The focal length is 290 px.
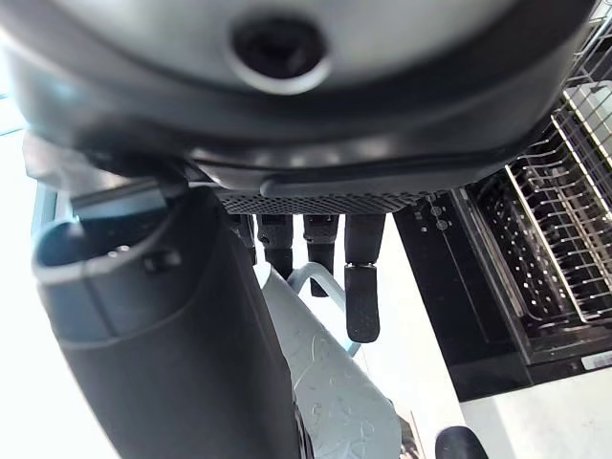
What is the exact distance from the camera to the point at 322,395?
0.395ft

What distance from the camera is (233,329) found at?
61mm

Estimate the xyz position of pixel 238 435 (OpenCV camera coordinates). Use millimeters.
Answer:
(-15, 44, 65)

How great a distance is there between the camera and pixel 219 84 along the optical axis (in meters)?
0.044

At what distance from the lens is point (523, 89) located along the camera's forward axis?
0.048 meters

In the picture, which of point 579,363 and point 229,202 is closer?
point 229,202

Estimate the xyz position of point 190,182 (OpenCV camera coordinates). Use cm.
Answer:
(-2.2, -1.1, 5.6)

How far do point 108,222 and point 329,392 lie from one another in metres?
0.108

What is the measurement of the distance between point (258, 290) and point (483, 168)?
0.057 m

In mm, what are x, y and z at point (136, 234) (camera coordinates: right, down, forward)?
(-29, -1, 49)

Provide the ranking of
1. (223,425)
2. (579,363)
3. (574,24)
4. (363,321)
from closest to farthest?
(574,24)
(223,425)
(363,321)
(579,363)

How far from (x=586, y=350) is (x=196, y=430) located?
543 mm

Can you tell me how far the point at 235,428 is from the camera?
64mm

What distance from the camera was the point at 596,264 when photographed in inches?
18.31

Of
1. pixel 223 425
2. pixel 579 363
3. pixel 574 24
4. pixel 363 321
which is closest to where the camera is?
pixel 574 24

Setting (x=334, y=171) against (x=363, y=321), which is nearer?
(x=334, y=171)

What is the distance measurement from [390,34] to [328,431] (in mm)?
132

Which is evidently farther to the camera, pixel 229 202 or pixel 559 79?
pixel 229 202

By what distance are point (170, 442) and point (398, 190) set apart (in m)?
0.071

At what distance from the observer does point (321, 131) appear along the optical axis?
0.050 metres

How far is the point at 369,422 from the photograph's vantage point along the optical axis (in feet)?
0.422

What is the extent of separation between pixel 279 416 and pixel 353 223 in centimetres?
9.0

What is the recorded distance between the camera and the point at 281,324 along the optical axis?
0.379 ft
